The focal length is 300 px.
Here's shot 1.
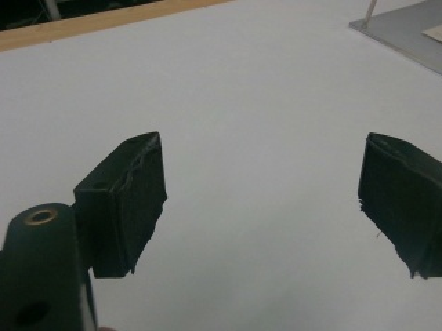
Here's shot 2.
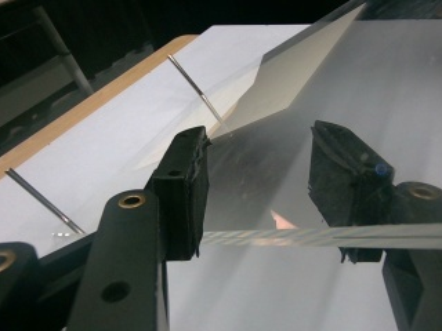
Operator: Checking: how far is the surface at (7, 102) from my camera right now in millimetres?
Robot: 1547 millimetres.
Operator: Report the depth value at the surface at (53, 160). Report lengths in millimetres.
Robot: 379 millimetres.
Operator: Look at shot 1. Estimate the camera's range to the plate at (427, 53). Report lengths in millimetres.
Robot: 349 millimetres.
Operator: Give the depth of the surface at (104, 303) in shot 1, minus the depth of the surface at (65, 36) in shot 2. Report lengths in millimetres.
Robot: -1952 millimetres.
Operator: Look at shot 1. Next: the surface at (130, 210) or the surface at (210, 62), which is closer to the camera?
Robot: The surface at (130, 210).
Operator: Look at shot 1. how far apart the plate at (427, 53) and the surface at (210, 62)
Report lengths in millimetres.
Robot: 269 millimetres.
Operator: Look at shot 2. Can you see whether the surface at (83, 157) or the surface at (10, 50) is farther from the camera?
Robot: The surface at (10, 50).
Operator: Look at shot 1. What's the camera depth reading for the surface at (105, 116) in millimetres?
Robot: 253 millimetres.
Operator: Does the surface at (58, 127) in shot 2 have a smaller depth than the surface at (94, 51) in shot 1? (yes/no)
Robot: No.
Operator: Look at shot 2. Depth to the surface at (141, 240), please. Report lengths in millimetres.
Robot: 66 millimetres.
